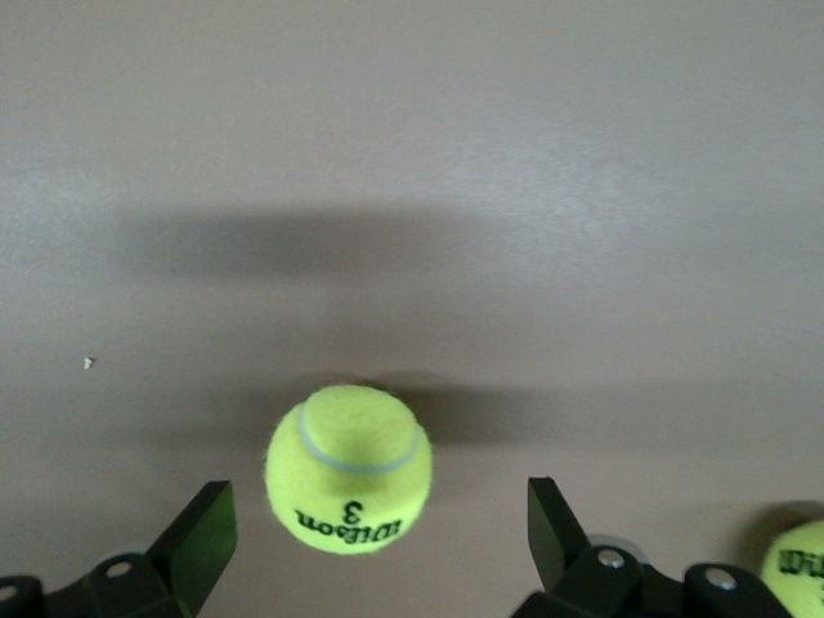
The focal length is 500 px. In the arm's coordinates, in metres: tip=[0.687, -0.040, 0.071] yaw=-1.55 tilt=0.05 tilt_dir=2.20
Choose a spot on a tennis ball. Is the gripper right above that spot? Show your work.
Tennis ball: pixel (350, 451)
Where the gripper would land: (388, 458)
Offset right in the image ≈ -0.014 m
Offset up in the image ≈ 0.003 m
Image right, in the arm's axes = (cos(yaw), sin(yaw)) = (cos(-1.55), sin(-1.55)) = (0.021, -1.000)
Image up, in the arm's axes = (-sin(yaw), cos(yaw)) = (1.000, 0.021)
Move = offset right × image right + offset up × image up = -0.014 × (0.021, -1.000) + 0.003 × (1.000, 0.021) = (0.003, 0.014) m
Goal = tip + move = (0.687, -0.040) + (0.003, 0.014) = (0.690, -0.026) m
Length of the move = √(0.003² + 0.014²) = 0.014 m
Lined up (within 0.02 m)? 0.014 < 0.02, so yes
